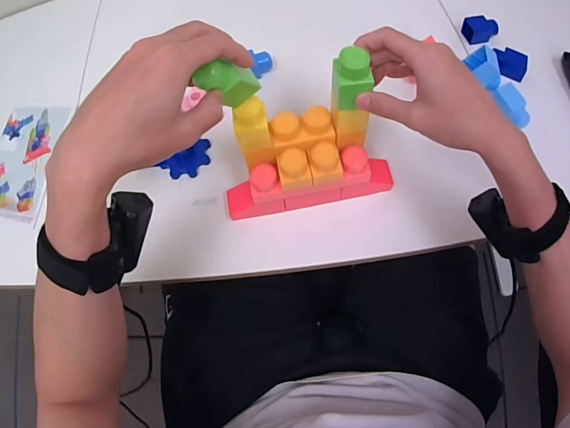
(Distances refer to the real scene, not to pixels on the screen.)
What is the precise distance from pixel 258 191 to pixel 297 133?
75 mm

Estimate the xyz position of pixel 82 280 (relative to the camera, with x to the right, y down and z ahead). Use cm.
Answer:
(-14.5, 5.1, 27.5)

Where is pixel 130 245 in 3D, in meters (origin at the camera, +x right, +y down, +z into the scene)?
(-0.131, 0.028, 0.340)

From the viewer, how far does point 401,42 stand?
31.8cm

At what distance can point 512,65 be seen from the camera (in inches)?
20.71

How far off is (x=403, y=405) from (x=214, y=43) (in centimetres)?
38.1

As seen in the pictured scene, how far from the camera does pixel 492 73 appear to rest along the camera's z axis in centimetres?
50.0

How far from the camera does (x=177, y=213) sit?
0.498 m

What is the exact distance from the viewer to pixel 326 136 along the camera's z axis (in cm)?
42.2

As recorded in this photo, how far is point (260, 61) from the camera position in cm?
53.6

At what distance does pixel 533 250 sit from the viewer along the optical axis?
0.315 meters

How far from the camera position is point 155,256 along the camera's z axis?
0.483 meters

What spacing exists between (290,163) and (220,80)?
0.426ft

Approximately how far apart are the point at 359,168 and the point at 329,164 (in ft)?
0.138

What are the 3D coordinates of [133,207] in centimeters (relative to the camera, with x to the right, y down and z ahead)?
(-12.3, -0.4, 32.5)

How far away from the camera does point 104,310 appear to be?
11.87 inches

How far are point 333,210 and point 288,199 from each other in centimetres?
5.9
